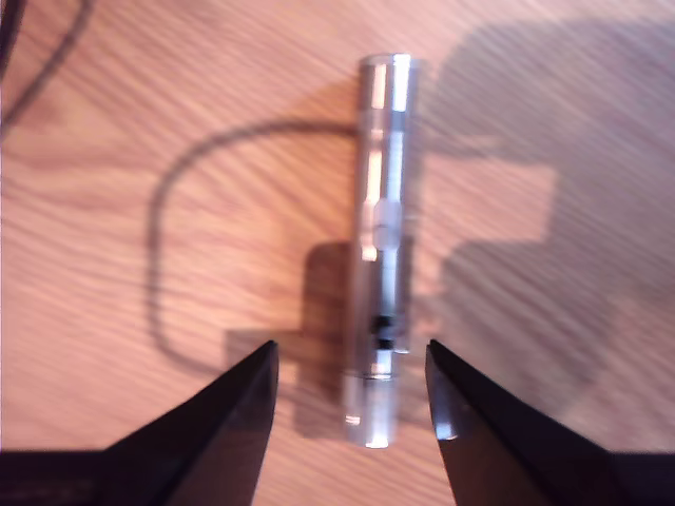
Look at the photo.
How much extra distance from the camera does the spot at pixel (496, 65) have compared with the spot at pixel (558, 430)?
Behind the spot at pixel (558, 430), at a greater camera distance, sits the spot at pixel (496, 65), by 54 mm.

Who's farther from the camera here, the spot at pixel (333, 330) or the spot at pixel (401, 57)?
Given the spot at pixel (333, 330) and the spot at pixel (401, 57), the farther one from the lens is the spot at pixel (333, 330).

distance camera the spot at pixel (258, 242)
From the look of it, the spot at pixel (258, 242) is 149 mm from the camera.

Please tell me the depth of the spot at pixel (508, 82) as seen from the camera.
The camera sees the spot at pixel (508, 82) at a depth of 140 mm.

